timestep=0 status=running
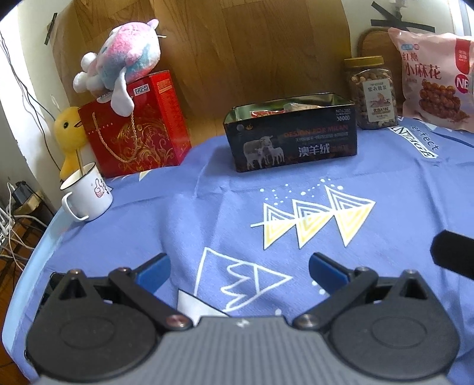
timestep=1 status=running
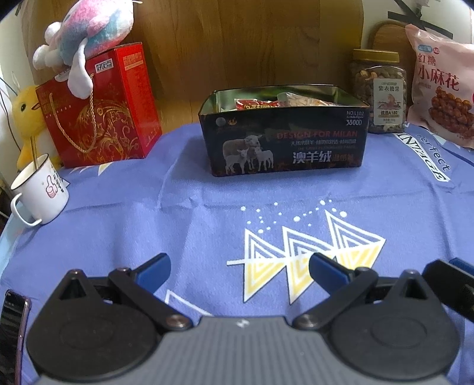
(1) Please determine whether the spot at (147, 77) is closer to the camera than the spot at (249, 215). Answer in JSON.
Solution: {"estimate": false}
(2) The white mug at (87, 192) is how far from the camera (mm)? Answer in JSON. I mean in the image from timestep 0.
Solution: {"estimate_mm": 323}
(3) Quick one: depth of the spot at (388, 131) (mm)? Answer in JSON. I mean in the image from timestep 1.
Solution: {"estimate_mm": 327}
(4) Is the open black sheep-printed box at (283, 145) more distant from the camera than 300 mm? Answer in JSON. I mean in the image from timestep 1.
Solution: {"estimate": false}
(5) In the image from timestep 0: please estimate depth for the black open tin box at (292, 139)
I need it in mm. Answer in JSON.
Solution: {"estimate_mm": 312}
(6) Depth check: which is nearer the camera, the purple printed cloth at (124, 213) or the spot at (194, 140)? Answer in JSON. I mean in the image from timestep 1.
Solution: {"estimate": "purple printed cloth at (124, 213)"}
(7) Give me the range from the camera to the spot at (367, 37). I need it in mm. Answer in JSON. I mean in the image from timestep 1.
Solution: {"estimate_mm": 290}
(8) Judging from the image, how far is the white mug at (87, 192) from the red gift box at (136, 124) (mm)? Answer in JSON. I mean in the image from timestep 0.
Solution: {"estimate_mm": 164}
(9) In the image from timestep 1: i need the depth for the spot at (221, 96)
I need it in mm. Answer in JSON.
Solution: {"estimate_mm": 319}
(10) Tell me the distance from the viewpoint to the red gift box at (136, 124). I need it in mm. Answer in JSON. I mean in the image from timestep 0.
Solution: {"estimate_mm": 383}
